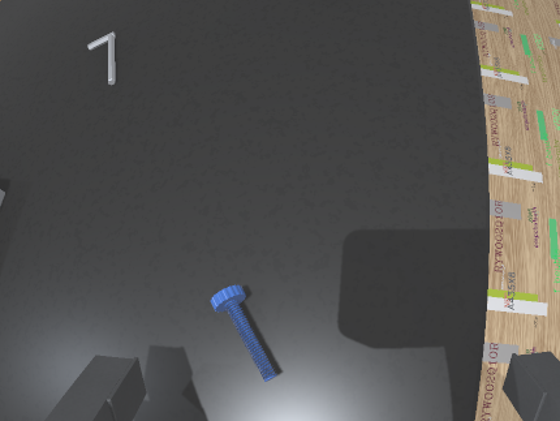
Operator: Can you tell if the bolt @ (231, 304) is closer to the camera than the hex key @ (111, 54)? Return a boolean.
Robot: true
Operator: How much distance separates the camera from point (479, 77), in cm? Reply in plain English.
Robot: Point (479, 77) lies at roughly 13.1 centimeters from the camera.
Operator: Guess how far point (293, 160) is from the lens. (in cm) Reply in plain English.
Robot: Point (293, 160) appears at a camera distance of 12.7 centimeters.
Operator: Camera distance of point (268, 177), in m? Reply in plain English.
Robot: Point (268, 177) is at a depth of 0.126 meters.
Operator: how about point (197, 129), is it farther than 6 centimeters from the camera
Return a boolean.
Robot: true
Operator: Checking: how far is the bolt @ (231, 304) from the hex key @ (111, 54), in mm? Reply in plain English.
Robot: Measured in 3D, the distance from the bolt @ (231, 304) to the hex key @ (111, 54) is 134 millimeters.
